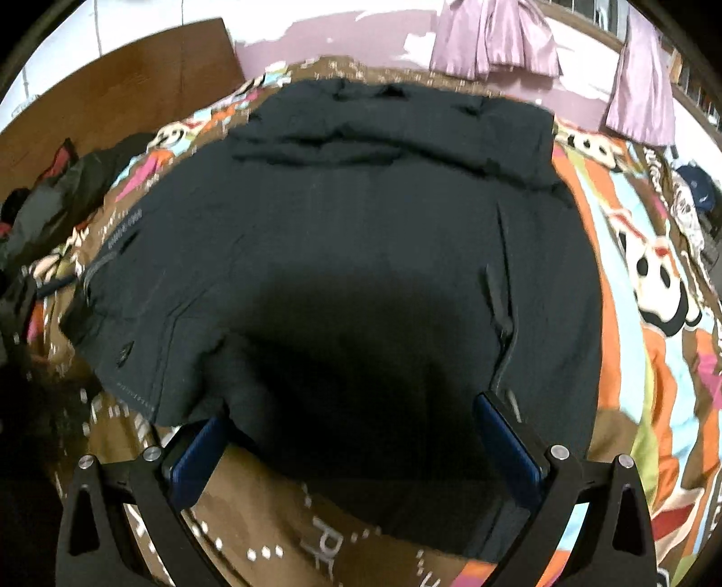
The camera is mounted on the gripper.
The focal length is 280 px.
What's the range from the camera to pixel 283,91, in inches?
15.3 in
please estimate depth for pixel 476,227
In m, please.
0.201 m
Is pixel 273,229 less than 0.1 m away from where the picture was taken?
Nope
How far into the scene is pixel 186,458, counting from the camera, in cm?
6.4 cm
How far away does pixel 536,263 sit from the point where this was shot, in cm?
17.4 cm
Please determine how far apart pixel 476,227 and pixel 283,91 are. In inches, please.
18.3 in
